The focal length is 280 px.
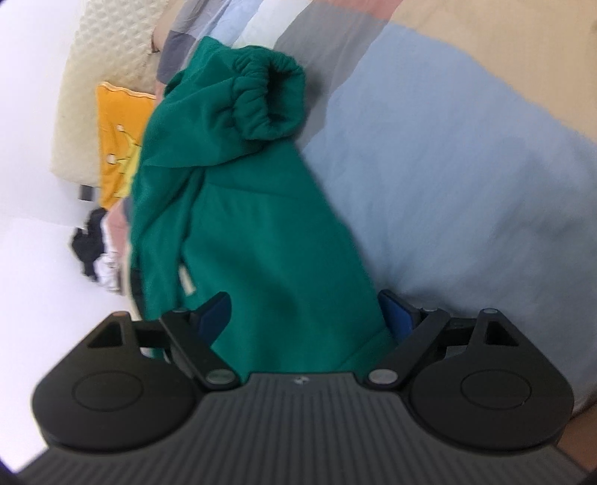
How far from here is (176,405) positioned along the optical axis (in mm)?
43

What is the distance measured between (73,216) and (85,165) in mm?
535

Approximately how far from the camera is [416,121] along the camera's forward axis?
133 millimetres

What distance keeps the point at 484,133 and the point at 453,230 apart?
0.049 m

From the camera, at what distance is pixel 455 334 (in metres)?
0.080

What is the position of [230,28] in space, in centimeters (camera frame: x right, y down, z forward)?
(-15.0, -41.4, 44.3)

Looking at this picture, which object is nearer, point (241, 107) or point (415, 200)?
point (415, 200)

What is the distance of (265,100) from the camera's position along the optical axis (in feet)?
0.688

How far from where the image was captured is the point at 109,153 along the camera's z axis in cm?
92.6

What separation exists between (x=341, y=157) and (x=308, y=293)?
8.6 centimetres

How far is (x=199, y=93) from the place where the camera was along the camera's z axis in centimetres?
21.3

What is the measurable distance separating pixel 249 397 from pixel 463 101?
0.487ft

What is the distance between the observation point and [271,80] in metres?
0.217

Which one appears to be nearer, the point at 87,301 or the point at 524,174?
the point at 524,174

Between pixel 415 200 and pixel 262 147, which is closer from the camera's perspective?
pixel 415 200

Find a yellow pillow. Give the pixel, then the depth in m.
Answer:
(116, 141), 0.886 m

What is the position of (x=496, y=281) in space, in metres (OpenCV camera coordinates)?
(0.082, 0.022, 0.096)

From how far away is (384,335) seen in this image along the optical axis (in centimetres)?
11.7
